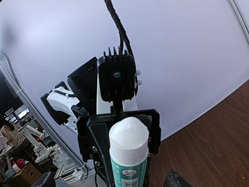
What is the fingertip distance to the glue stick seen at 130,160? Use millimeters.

Around 20 millimeters.

